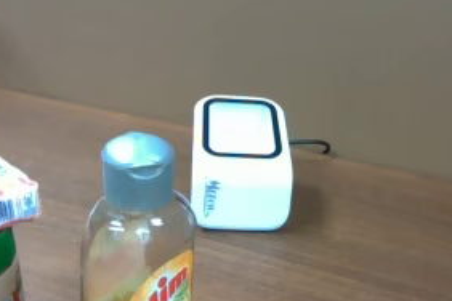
Please work out how wide the white barcode scanner located at x=241, y=188 is. I need it in m. Number only.
0.087
The white barcode scanner located at x=241, y=188 or the bottle located at x=141, y=224: which one is farther away from the camera?
white barcode scanner
Measure the bottle located at x=141, y=224 to the white barcode scanner located at x=241, y=188, straight line. I need it in m. Number only.
0.228
